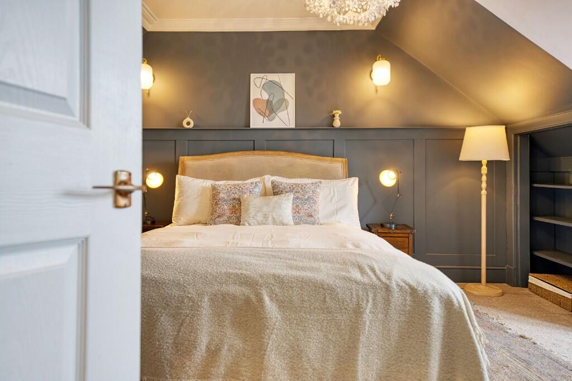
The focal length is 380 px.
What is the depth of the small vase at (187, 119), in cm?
372.0
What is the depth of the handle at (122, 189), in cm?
74.5
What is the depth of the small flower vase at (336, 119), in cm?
367.0
